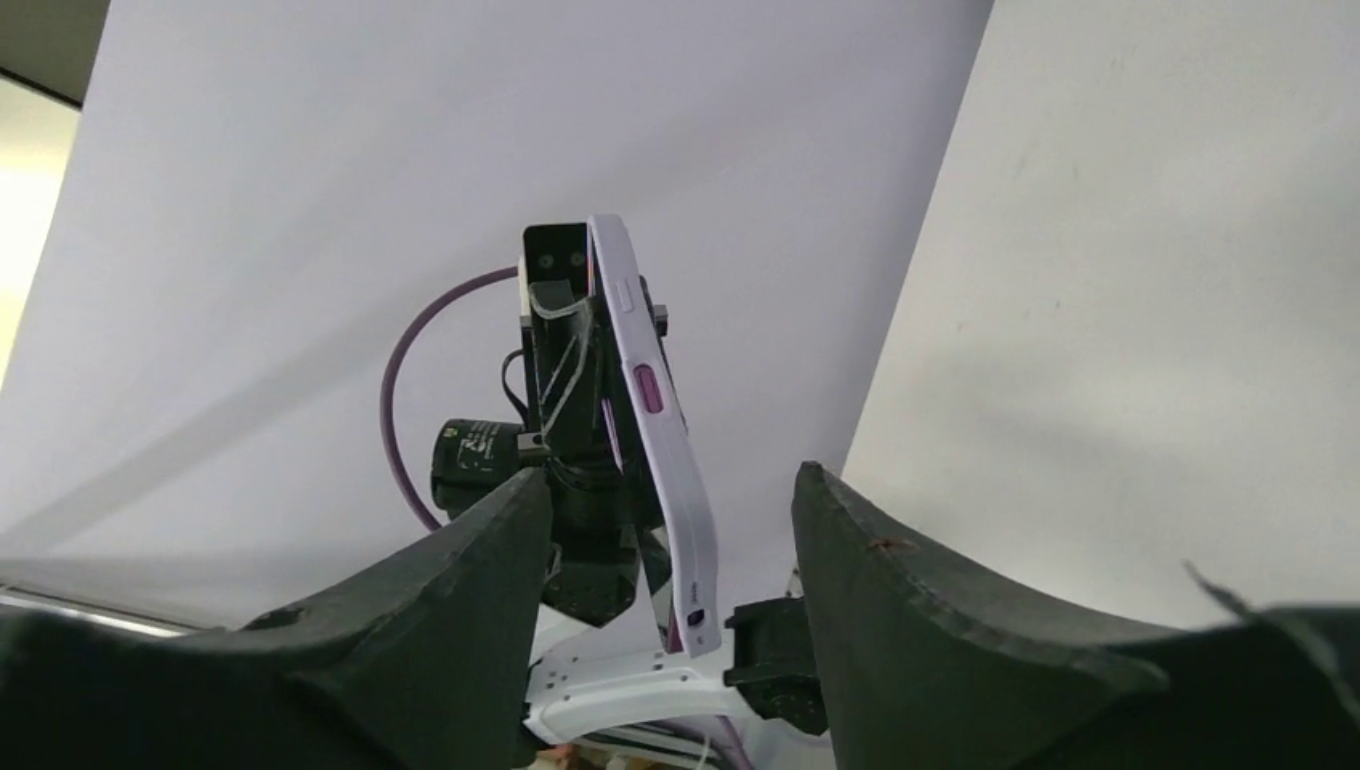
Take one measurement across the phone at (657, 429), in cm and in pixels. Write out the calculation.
Actual size ~ 14.9 cm
Opposite edges: (604, 215), (712, 651)
Apparent size = sqrt((712 - 604)**2 + (651 - 215)**2) = 449 px
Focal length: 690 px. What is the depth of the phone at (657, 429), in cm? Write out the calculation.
Depth = focal length * actual size / apparent size = 690 * 14.9 / 449 = 22.9 cm
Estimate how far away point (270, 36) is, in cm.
74.5
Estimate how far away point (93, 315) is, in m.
0.75
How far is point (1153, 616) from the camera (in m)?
0.37
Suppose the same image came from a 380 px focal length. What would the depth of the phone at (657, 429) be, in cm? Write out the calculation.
Depth = focal length * actual size / apparent size = 380 * 14.9 / 449 = 12.6 cm
